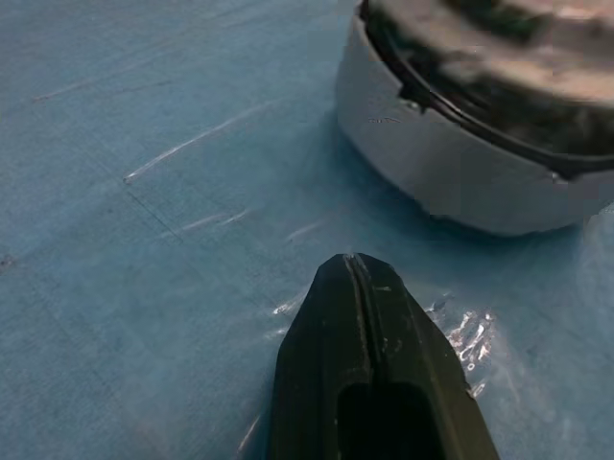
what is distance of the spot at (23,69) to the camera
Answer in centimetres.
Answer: 16.0 centimetres.
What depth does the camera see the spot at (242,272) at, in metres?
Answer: 0.105 metres.
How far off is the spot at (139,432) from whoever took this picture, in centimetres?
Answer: 8.2 centimetres.
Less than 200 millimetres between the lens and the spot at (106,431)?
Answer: Yep.
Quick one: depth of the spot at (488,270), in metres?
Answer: 0.109 metres.
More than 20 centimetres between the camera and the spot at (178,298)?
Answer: Nope.
